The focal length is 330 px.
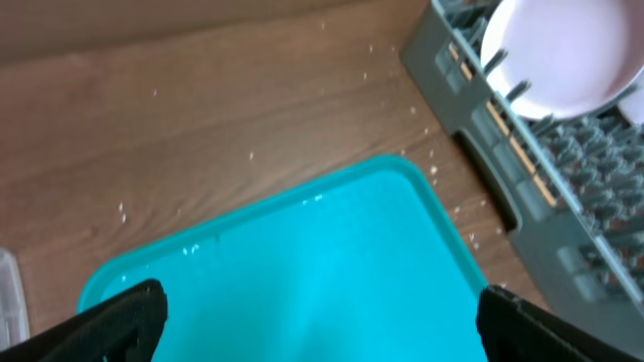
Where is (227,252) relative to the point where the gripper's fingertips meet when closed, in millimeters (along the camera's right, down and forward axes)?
(-108, 47, 276)

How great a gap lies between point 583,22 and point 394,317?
413mm

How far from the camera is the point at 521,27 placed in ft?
1.400

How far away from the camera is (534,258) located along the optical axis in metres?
0.402

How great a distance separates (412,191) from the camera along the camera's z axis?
16.90 inches

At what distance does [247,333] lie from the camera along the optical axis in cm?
34.5

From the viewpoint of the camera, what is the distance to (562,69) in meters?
0.405

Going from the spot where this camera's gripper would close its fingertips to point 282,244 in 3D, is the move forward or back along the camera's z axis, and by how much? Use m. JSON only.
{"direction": "forward", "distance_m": 0.288}

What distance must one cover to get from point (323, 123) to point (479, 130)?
203mm

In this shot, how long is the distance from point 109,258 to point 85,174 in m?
0.110

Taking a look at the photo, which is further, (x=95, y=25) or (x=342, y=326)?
(x=95, y=25)

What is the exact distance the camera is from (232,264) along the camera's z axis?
0.368m

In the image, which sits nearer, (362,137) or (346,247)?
(346,247)

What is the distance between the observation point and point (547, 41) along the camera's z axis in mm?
413

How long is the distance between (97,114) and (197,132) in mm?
129

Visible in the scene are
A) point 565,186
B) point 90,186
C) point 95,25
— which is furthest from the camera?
point 95,25

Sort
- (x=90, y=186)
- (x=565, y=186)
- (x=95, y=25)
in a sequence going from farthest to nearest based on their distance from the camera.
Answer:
(x=95, y=25)
(x=90, y=186)
(x=565, y=186)

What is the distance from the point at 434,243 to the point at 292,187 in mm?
191

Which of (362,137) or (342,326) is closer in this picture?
(342,326)

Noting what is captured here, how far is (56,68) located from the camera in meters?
0.430

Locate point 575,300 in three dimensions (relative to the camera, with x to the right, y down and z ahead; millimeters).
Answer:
(288, 135, 370)

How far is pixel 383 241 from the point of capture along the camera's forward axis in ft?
1.316

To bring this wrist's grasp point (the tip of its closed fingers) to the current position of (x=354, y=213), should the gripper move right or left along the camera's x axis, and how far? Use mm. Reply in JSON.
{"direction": "right", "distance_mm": 40}

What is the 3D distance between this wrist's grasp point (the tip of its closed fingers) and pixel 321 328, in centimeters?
29.1

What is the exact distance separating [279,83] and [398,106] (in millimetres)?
176

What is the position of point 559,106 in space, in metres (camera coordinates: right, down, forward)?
(0.291, -0.094, 0.399)

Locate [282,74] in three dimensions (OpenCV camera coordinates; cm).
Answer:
(-5.9, -15.4, 46.9)
